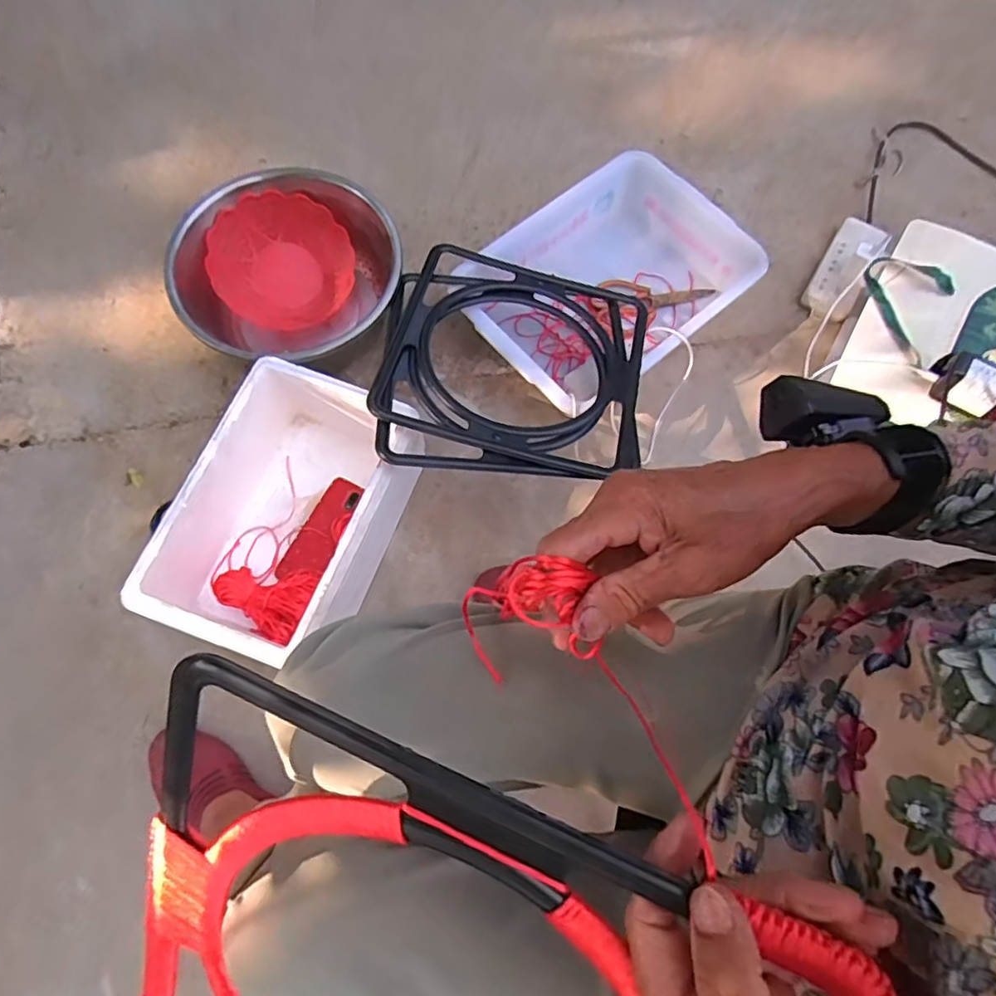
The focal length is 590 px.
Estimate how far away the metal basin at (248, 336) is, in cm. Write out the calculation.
Opposite edges: (164, 266), (403, 266)
Real size ≈ 35.3 cm
Size in pixels = 403 - 164 = 239 px
Depth = focal length × real size / size in pixels = 590 × 35.3 / 239 = 87.1 cm
